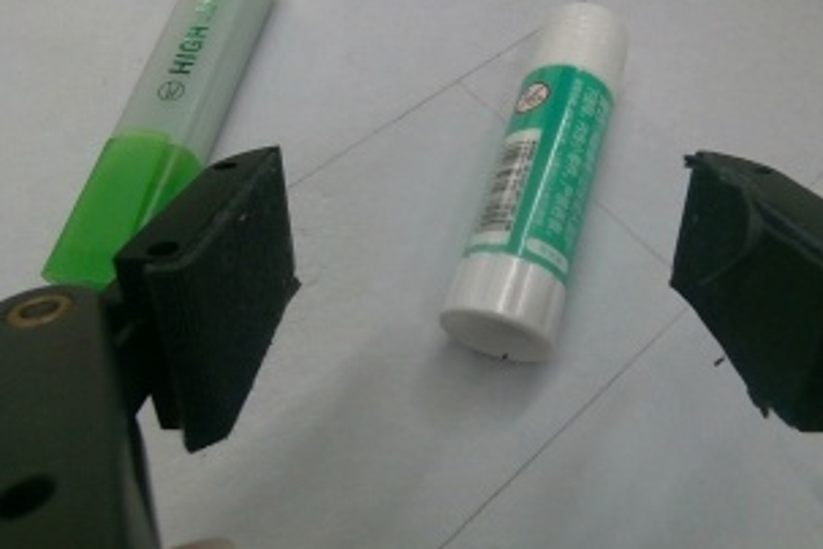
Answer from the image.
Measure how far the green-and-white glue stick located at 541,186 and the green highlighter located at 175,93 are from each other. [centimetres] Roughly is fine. My estimate is 10 centimetres.
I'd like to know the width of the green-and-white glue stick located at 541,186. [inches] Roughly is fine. 1 inch, roughly.
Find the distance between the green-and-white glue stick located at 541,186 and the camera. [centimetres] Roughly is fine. Close to 13 centimetres.
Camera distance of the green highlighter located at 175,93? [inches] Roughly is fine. That's 6 inches.
